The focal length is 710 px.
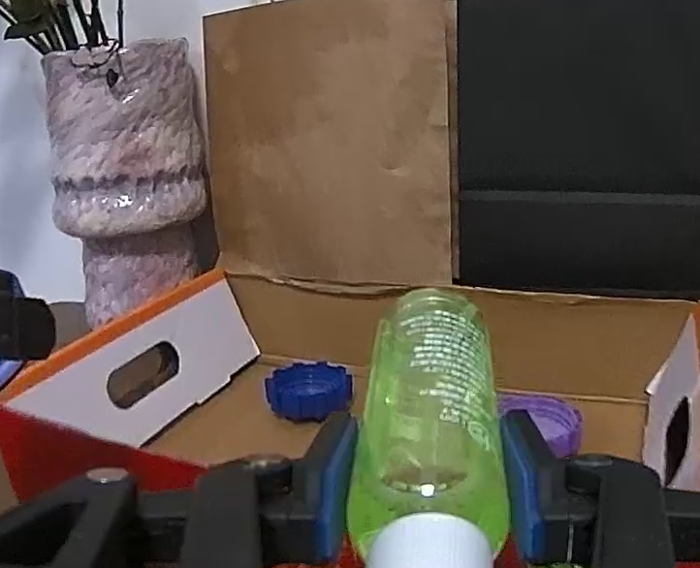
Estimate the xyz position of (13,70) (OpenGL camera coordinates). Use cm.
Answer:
(-36.5, 22.2, -68.7)

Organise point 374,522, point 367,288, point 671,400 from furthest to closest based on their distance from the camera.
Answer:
point 367,288 → point 671,400 → point 374,522

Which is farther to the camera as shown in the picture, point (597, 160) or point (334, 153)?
point (334, 153)

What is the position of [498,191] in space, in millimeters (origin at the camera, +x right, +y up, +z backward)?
(95, 59, -455)

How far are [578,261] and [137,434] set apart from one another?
0.973ft

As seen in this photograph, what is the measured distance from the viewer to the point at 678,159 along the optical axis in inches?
16.22

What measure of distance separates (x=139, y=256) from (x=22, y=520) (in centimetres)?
50.8

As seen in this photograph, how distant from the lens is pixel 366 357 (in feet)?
1.62

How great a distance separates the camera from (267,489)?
100mm

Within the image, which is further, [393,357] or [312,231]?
[312,231]

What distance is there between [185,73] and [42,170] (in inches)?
9.94

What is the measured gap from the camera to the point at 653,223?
1.403 feet

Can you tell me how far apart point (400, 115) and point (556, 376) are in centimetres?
21.4

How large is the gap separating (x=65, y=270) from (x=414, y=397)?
26.84 inches

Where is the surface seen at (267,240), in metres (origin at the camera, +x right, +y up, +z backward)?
(-0.066, 0.034, -0.575)

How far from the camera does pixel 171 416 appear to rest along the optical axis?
0.44 meters

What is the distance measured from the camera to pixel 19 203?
732mm

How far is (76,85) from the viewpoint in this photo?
512mm

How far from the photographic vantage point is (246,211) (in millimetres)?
579

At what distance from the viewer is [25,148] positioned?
70.9 centimetres

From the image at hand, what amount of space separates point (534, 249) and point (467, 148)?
3.09 inches

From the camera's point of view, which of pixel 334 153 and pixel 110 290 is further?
pixel 110 290

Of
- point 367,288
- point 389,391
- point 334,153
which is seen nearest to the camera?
point 389,391
